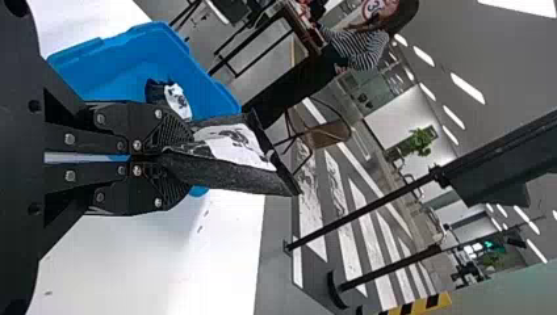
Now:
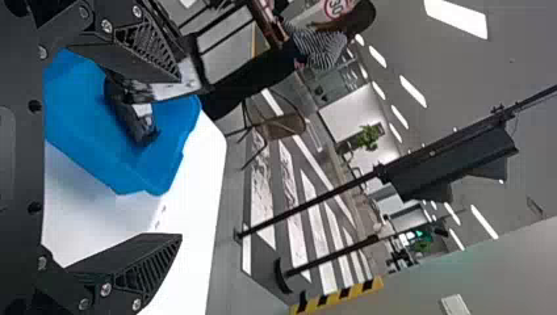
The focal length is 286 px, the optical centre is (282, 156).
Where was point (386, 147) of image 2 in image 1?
[441, 151]
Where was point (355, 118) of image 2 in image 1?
[403, 123]
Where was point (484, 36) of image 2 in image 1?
[549, 14]
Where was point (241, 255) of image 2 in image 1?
[291, 267]
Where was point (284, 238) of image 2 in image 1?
[335, 249]
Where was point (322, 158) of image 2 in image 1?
[371, 166]
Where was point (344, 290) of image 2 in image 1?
[406, 306]
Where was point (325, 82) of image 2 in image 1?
[368, 88]
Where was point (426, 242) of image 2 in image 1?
[497, 254]
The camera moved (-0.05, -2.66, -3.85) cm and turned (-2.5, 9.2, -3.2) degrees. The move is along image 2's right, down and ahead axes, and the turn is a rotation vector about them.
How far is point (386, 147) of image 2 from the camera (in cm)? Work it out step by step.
Same point in image 1: (441, 151)
Lens distortion: small
Without the rotation = (441, 151) rotated by (2.5, -9.2, 3.2) degrees = (386, 146)
Shift in y = 146 - 147 = -1 px, too small to triangulate
Depth by eye ≈ 627.6 cm
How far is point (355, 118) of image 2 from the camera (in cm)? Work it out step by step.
Same point in image 1: (403, 123)
Lens distortion: small
Without the rotation = (403, 123) rotated by (2.5, -9.2, 3.2) degrees = (354, 118)
Shift in x = 354 - 355 = -1 px, too small to triangulate
Depth by eye ≈ 637.4 cm
